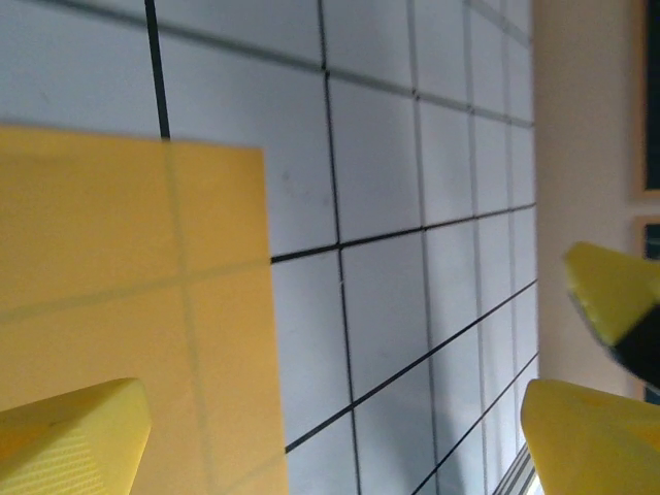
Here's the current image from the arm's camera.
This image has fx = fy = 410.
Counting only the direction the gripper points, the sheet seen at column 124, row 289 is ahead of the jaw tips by six centimetres.
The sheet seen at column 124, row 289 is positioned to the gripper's left.
